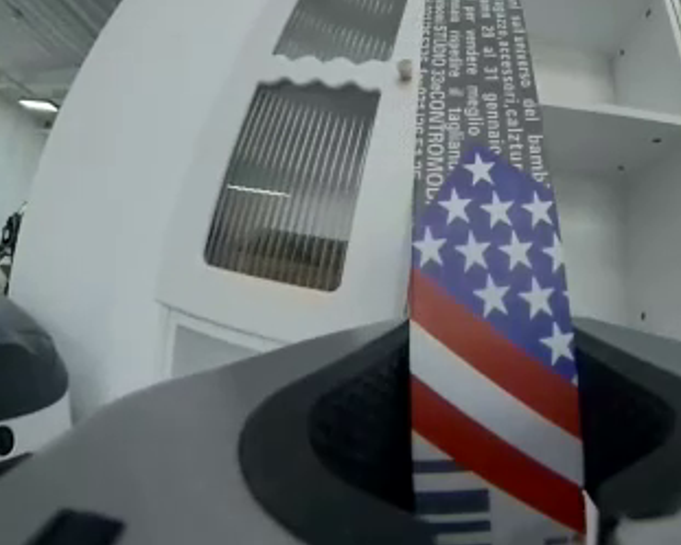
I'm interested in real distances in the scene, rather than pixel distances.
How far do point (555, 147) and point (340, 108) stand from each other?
1.098ft

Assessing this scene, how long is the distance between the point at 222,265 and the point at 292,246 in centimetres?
9.1

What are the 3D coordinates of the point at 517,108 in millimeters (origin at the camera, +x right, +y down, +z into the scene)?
(55, -51, 86)

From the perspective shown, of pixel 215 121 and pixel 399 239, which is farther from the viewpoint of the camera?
pixel 215 121

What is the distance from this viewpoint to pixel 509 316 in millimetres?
88

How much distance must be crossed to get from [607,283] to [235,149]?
2.064 ft

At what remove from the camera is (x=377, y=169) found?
35.5 cm

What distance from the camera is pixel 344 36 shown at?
0.389 meters

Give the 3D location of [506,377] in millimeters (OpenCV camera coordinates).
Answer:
(43, 32, 87)

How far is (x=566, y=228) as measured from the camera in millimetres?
498

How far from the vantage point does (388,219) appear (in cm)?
34.9

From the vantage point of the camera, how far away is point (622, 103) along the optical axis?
1.400 ft

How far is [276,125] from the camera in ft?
1.336

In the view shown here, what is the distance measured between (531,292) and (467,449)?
48mm

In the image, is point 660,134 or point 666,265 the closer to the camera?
point 660,134

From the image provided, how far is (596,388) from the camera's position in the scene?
7.4cm

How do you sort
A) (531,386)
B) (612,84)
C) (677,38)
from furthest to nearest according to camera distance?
(612,84)
(677,38)
(531,386)

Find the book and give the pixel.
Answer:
(485,307)
